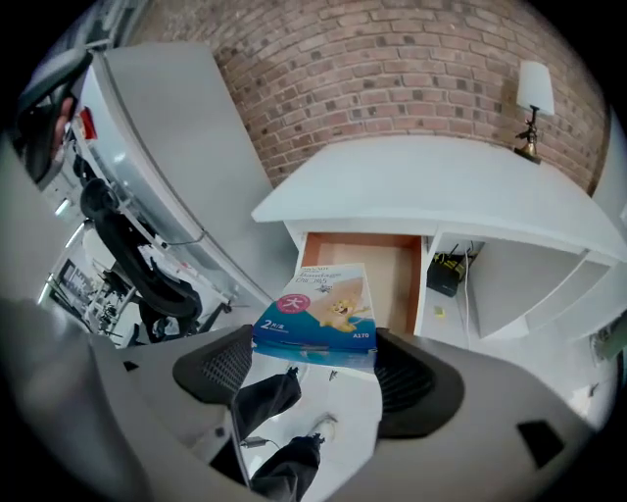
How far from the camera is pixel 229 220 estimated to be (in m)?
0.575

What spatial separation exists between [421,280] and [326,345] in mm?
284

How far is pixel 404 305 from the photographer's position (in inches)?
13.91

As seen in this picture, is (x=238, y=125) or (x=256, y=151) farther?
(x=256, y=151)

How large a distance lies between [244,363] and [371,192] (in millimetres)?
279

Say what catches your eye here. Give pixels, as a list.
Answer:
- brick wall (392, 70)

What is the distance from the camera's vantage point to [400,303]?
1.176 ft

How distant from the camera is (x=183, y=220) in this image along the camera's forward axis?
1.292 feet

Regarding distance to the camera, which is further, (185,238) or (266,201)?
(185,238)

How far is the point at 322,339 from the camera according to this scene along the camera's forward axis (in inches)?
3.62

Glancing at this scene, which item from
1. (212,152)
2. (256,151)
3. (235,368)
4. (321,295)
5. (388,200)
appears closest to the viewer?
(235,368)

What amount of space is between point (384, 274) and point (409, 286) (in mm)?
77

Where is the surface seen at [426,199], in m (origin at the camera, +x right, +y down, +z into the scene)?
(0.170, -0.081, 0.190)

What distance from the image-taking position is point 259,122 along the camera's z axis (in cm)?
59.5

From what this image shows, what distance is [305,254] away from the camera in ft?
1.329

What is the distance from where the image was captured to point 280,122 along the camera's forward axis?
582 millimetres

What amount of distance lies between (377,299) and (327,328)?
0.336 meters

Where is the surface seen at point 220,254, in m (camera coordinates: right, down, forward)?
(-0.400, 0.011, 0.553)
